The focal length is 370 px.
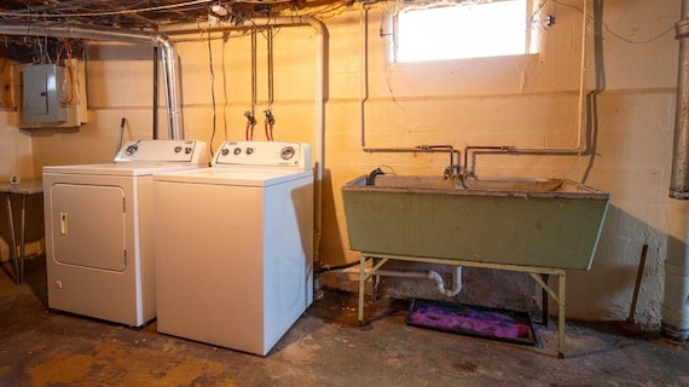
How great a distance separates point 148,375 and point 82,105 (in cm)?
270

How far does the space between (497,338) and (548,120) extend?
1.42 m

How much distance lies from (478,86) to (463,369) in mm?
1763

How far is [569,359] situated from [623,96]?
1615 millimetres

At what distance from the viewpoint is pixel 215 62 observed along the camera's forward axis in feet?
9.90

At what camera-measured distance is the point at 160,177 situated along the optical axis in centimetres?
208

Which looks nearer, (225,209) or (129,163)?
(225,209)

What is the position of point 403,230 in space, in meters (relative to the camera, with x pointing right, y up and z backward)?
(0.34, -0.21, -2.11)

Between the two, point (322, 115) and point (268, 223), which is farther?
point (322, 115)

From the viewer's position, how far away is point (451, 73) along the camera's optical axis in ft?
8.31

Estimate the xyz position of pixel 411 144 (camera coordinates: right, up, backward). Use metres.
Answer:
(0.48, 0.36, -2.64)

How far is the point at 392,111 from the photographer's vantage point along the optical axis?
8.76ft

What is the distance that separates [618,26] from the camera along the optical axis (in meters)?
2.27

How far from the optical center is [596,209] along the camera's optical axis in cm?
180

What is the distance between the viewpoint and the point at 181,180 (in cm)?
203

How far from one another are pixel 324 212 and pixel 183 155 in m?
1.16

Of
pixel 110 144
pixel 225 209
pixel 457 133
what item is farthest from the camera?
pixel 110 144

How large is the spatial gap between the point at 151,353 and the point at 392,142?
2.00 meters

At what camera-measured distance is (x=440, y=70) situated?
101 inches

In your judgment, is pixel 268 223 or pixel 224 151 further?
pixel 224 151

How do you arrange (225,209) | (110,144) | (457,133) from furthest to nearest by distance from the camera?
1. (110,144)
2. (457,133)
3. (225,209)

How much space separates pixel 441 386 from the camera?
180 cm

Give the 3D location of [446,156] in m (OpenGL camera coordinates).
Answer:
(0.72, 0.26, -2.58)
